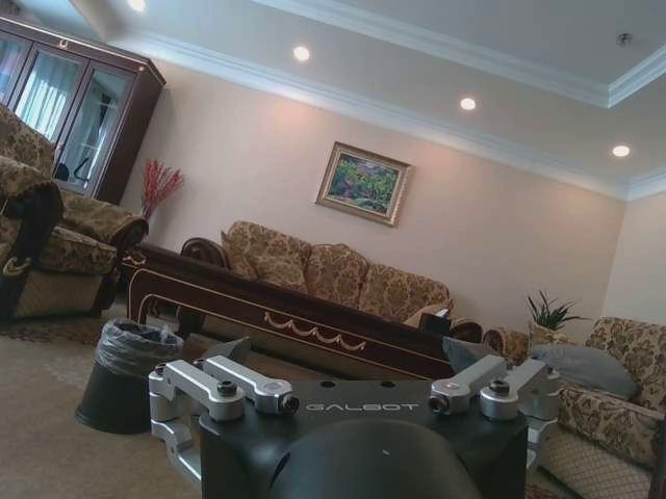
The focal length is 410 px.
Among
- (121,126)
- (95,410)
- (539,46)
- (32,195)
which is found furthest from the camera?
(121,126)

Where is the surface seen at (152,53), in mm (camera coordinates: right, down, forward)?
(-1767, -2008, 4074)

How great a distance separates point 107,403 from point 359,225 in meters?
3.07

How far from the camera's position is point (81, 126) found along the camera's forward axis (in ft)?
11.86

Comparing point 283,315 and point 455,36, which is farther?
point 455,36

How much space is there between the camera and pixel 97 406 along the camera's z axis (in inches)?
44.07

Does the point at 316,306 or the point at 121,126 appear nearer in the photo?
the point at 316,306

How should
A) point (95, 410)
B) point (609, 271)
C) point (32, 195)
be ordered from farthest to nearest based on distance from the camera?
point (609, 271) > point (32, 195) > point (95, 410)

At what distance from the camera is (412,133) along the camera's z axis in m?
4.07

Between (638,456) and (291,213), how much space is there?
3107 mm

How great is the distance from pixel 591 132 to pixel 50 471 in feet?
13.71

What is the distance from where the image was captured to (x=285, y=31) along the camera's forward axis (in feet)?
11.11

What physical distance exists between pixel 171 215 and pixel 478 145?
3.10m

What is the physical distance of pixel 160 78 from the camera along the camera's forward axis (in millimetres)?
3933

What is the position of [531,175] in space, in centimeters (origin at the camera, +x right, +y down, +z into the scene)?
(204.2, -77.4, 405.9)

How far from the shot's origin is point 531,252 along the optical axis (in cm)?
396.5

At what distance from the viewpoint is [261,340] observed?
2.80 metres

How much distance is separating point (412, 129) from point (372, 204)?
0.88 metres

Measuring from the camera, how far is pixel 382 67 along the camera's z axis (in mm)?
3476

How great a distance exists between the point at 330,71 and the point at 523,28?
1677mm

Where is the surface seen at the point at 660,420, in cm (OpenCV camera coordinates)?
(116.9, 59.3, 141.8)

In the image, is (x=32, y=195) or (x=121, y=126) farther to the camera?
(x=121, y=126)

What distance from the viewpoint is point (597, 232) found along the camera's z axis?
401.2cm
